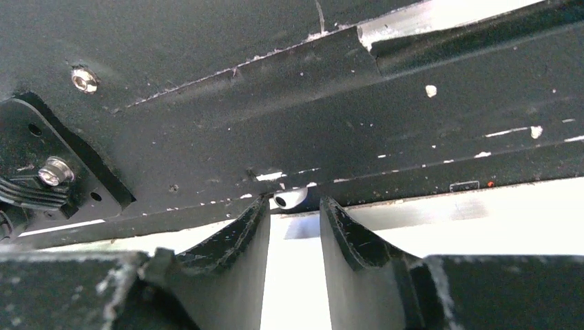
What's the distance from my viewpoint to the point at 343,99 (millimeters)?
106 millimeters.
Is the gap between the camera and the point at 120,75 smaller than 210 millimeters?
Yes.
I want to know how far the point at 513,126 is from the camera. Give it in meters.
0.100 meters.
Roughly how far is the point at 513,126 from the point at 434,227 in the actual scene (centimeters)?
5.6 centimeters.
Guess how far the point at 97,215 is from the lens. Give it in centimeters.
16.5 centimeters.
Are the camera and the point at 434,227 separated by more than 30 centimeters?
No.
